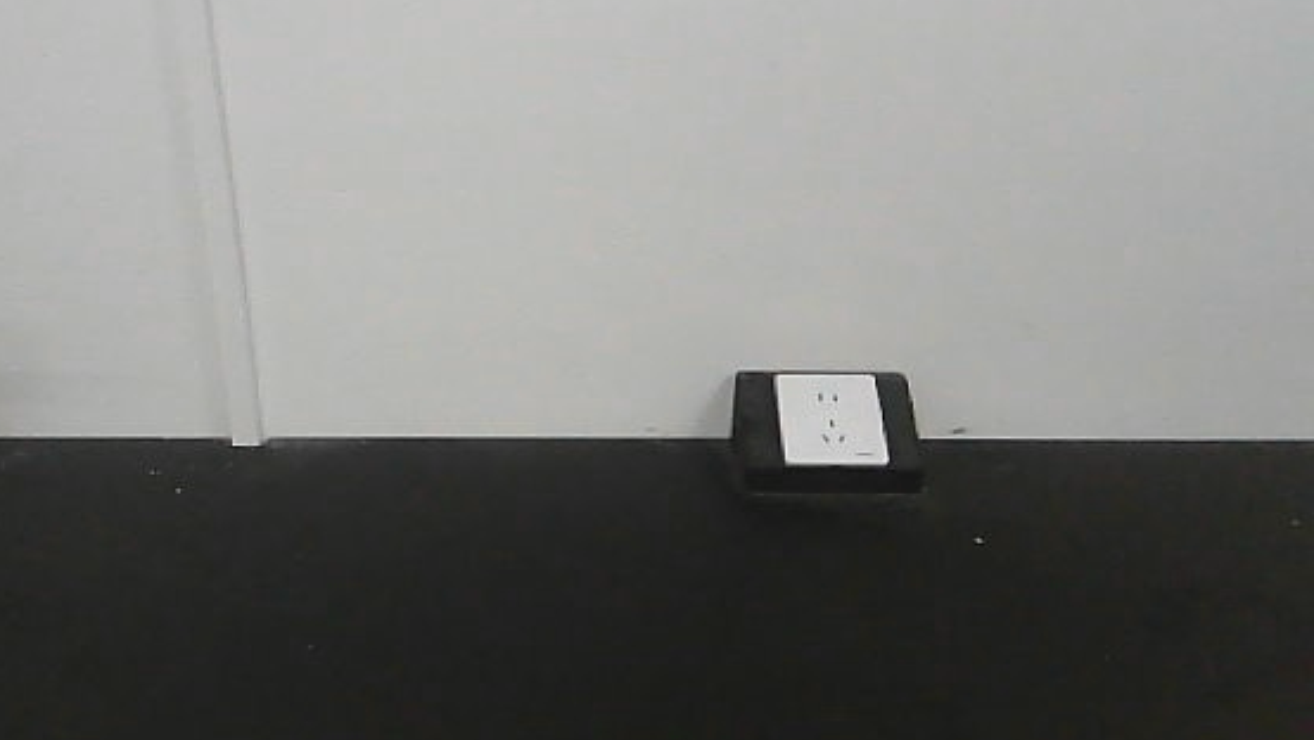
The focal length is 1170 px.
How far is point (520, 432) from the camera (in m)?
1.050
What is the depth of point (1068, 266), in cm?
99.1
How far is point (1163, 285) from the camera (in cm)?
98.7
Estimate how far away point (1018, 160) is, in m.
0.949
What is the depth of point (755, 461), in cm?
96.7
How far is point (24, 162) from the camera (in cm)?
96.0
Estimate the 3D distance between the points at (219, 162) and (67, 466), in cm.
31.1
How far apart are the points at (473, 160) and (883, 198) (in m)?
0.337
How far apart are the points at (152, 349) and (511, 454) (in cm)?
32.8
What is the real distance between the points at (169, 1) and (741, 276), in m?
0.506
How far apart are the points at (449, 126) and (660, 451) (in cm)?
34.1
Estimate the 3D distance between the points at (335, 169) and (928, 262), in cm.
50.0
